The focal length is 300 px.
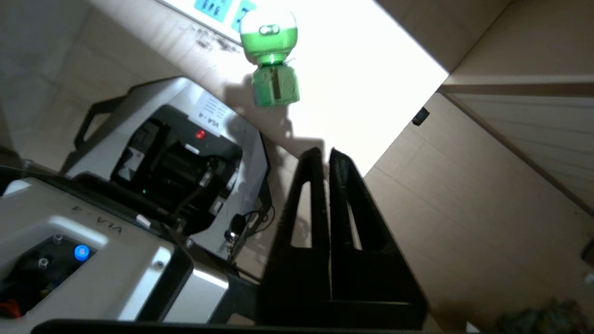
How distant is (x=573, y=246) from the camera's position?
4.554 ft

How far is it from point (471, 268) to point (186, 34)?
1.502m

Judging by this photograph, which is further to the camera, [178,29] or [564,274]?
[564,274]

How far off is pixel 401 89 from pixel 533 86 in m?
0.141

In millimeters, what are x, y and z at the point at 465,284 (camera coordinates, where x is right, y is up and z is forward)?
(766, -540, 1365)

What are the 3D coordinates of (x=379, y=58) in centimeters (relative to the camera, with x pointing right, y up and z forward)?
(10.1, 13.5, 37.0)

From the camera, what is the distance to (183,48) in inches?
13.80

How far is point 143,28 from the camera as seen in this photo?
34.7cm

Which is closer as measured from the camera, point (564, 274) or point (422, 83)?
point (422, 83)

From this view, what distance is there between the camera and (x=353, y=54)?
0.367 metres

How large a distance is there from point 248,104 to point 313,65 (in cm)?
9.2

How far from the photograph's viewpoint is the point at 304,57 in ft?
1.185

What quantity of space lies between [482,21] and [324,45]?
20.3 centimetres

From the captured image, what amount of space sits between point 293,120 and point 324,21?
124 millimetres

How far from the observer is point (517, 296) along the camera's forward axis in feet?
4.571

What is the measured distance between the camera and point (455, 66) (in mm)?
379

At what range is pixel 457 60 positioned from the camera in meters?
0.377

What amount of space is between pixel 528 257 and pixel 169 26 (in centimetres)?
169.7

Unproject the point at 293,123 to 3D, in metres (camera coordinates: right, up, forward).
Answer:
(-0.007, 0.054, 0.371)

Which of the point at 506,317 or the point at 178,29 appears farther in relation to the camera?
the point at 506,317

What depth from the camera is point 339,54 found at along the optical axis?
365 mm
